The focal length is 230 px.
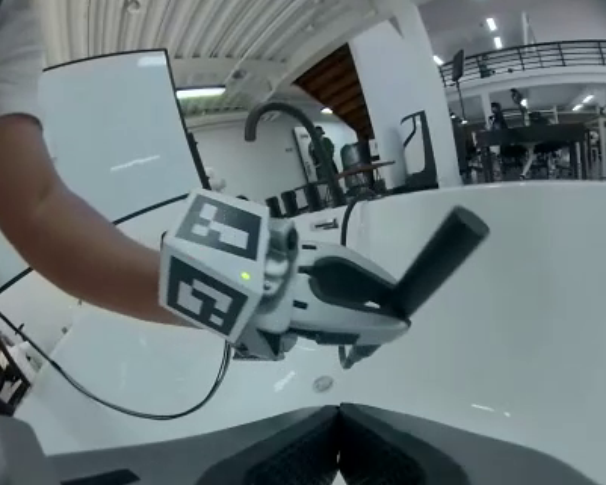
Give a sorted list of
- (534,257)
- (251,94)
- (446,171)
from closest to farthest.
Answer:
(534,257)
(446,171)
(251,94)

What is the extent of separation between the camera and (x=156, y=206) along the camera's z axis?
1.071 m

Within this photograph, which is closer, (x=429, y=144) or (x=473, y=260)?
(x=473, y=260)

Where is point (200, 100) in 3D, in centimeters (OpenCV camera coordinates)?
(-184.1, -255.1, 381.4)

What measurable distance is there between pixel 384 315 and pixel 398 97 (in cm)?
402.7

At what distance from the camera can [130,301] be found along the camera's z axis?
19.5cm

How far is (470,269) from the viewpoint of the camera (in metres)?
0.367

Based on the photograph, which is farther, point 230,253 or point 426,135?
point 426,135

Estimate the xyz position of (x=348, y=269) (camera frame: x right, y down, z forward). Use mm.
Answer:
(43, 26, 216)

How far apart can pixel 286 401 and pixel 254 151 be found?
4.930 metres

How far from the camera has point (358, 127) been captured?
15.838 feet

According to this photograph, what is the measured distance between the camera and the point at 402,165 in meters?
3.227

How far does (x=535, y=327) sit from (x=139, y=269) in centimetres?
60.3

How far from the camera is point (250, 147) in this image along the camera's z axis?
4744 millimetres

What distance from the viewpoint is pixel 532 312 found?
280mm

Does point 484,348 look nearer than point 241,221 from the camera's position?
No

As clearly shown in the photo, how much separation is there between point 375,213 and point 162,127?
120.4 centimetres

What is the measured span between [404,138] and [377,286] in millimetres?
3524

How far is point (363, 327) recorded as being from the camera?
6.30 inches

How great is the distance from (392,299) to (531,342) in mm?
395

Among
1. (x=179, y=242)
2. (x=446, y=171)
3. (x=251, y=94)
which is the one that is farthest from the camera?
(x=251, y=94)

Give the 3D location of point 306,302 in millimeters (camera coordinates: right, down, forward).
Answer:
(2, 45, 166)

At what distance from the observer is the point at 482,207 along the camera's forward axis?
1.126ft
